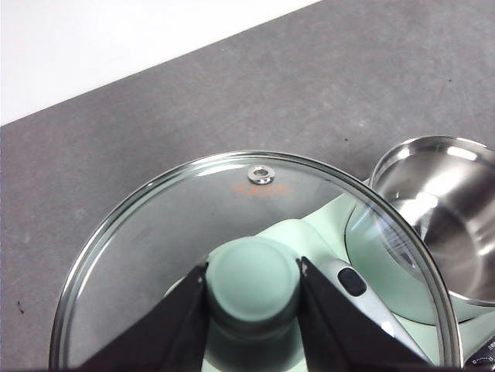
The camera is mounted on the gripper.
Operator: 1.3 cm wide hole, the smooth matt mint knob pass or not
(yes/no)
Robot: No
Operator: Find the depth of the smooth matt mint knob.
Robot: About 10.4 cm
